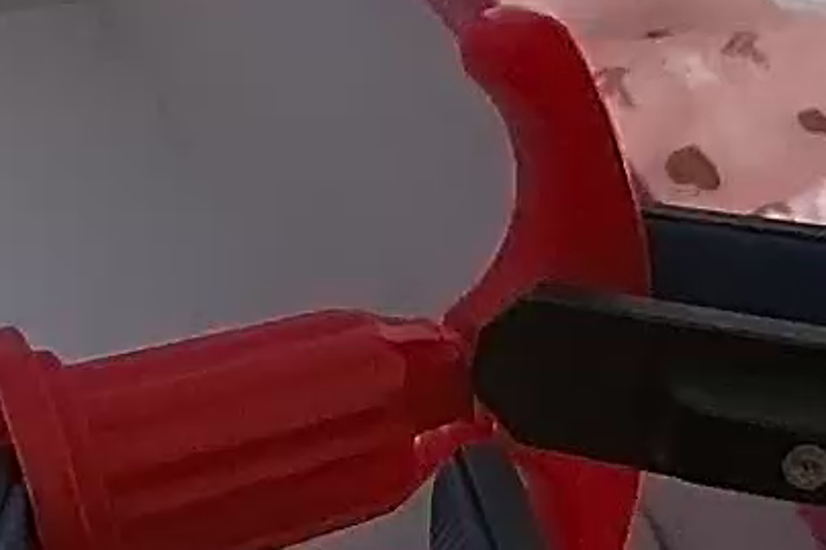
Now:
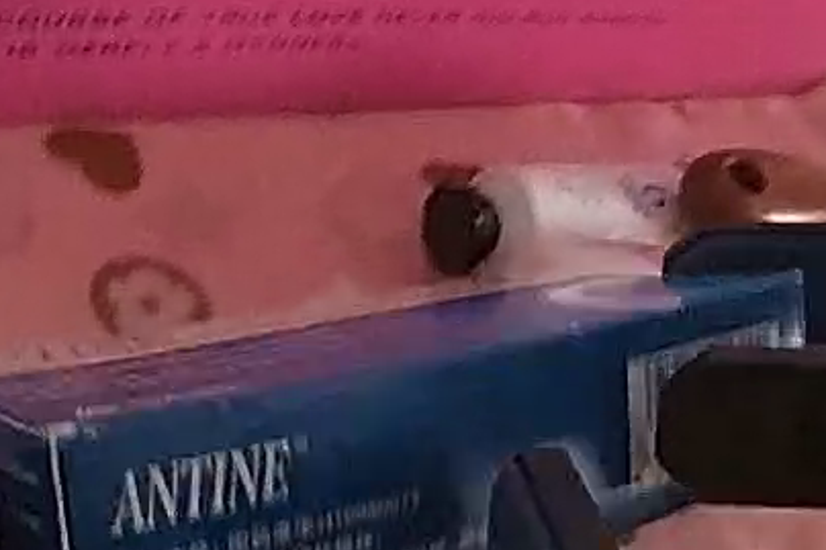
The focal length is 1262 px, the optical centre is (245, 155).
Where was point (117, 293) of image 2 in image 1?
out of view
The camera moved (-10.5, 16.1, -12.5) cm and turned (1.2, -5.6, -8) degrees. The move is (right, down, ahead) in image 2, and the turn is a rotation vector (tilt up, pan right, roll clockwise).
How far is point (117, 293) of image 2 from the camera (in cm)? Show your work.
Same point in image 1: out of view, so can't triangulate
Depth: about 22.4 cm
